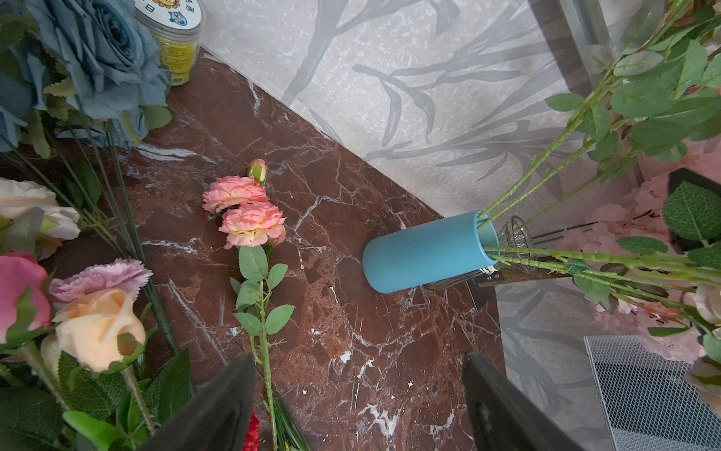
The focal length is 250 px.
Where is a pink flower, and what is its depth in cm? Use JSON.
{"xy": [251, 223], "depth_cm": 29.2}
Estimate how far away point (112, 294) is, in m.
0.20
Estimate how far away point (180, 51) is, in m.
0.30
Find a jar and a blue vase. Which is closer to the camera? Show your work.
Jar: pixel (174, 19), depth ≈ 28.2 cm
Blue vase: pixel (429, 252), depth ≈ 36.8 cm
Compare the depths: 28.2 < 36.8
Closer to the camera: jar
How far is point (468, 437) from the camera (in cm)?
52.8
